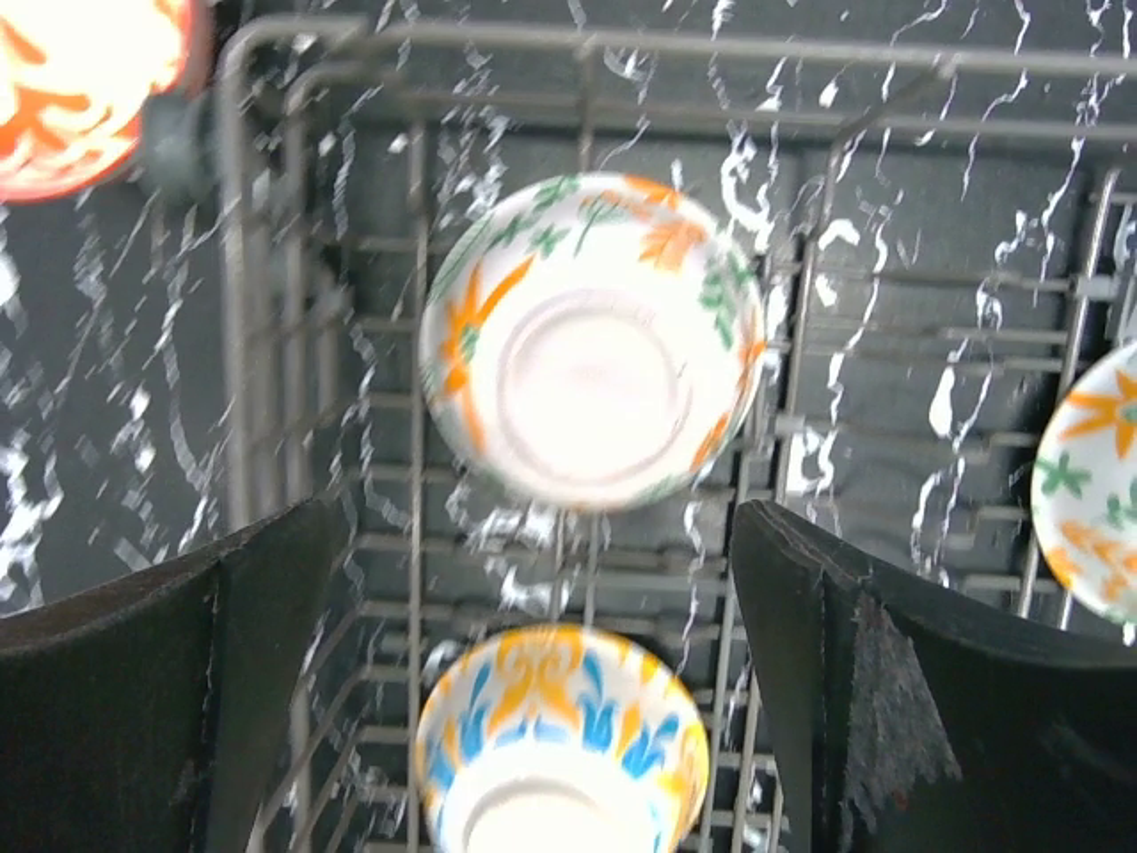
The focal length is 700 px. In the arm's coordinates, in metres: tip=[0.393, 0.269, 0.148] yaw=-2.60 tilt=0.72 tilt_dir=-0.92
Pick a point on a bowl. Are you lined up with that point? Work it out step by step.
Bowl: at (562, 741)
Going straight down, the gripper lands at: (556, 454)
Gap right in the image ≈ 0.002 m
Gap up in the image ≈ -0.104 m
Image right, in the arm's axes = (cos(yaw), sin(yaw)) = (cos(-2.60), sin(-2.60)) = (-0.857, -0.516)
Image up, in the arm's axes = (-sin(yaw), cos(yaw)) = (0.516, -0.857)
Move = gap right · image right + gap up · image up = 0.002 · (-0.857, -0.516) + (-0.104) · (0.516, -0.857) = (-0.055, 0.088) m
Target = tip + move = (0.393, 0.269) + (-0.055, 0.088) = (0.338, 0.357) m
Length of the move = √((-0.055)² + 0.088²) = 0.104 m
Lined up (within 0.02 m)? 0.104 ≥ 0.02, so no
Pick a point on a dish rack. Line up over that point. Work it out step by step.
Dish rack: at (325, 274)
Going straight down, the gripper lands at: (556, 454)
Gap right in the image ≈ -0.093 m
Gap up in the image ≈ 0.056 m
Image right, in the arm's axes = (cos(yaw), sin(yaw)) = (cos(-2.60), sin(-2.60)) = (-0.857, -0.516)
Image up, in the arm's axes = (-sin(yaw), cos(yaw)) = (0.516, -0.857)
Move = gap right · image right + gap up · image up = -0.093 · (-0.857, -0.516) + 0.056 · (0.516, -0.857) = (0.109, 0.000) m
Target = tip + move = (0.393, 0.269) + (0.109, 0.000) = (0.502, 0.269) m
Length of the move = √(0.109² + 0.000²) = 0.109 m
Lined up to begin with (within 0.02 m)? 0.109 ≥ 0.02, so no
